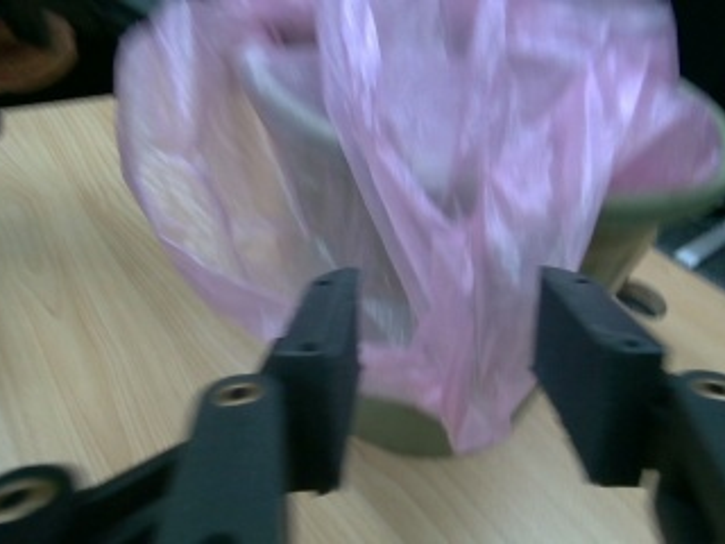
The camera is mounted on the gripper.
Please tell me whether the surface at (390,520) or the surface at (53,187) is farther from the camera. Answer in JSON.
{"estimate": "surface at (53,187)"}
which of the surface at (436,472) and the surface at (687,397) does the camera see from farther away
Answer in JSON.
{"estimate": "surface at (436,472)"}
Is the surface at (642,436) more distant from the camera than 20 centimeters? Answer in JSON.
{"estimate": false}
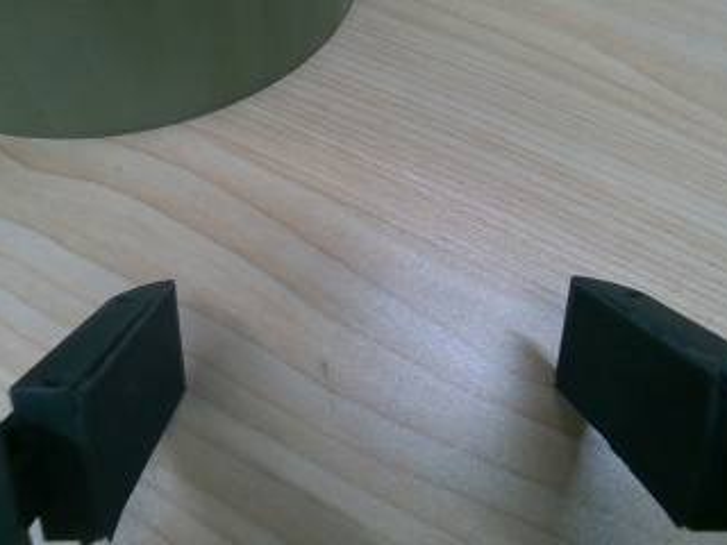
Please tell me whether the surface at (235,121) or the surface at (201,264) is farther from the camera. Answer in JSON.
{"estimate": "surface at (235,121)"}
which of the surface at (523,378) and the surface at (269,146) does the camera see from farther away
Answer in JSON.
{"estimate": "surface at (269,146)"}
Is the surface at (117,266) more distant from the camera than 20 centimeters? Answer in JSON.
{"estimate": false}
